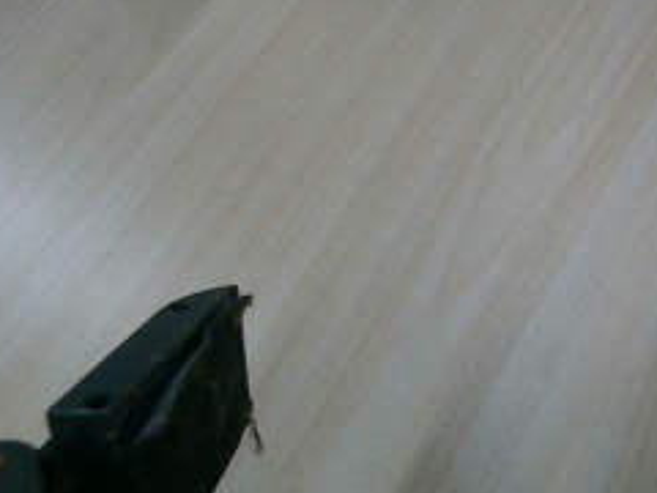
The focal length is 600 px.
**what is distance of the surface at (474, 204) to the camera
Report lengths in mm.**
about 158 millimeters

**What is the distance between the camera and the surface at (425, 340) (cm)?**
about 14.4 centimeters

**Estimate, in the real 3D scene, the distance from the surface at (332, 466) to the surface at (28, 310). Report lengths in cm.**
about 13.2 centimeters

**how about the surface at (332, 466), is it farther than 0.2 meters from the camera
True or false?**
false

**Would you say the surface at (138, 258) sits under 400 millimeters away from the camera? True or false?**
true

